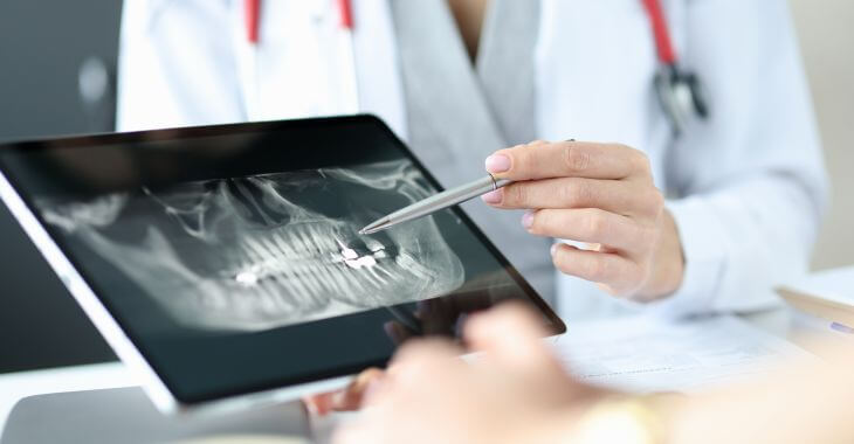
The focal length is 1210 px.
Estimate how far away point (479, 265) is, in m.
0.653
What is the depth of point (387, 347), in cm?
59.1
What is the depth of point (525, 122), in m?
0.925
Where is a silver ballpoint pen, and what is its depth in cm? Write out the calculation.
Location: (436, 202)
Edges: (359, 231), (509, 179)
Size in pixels = sqrt((509 - 359)^2 + (231 - 179)^2) = 159 px
Actual size ≈ 8.5 cm
Depth = focal length * actual size / size in pixels = 1210 * 8.5 / 159 = 64.7 cm
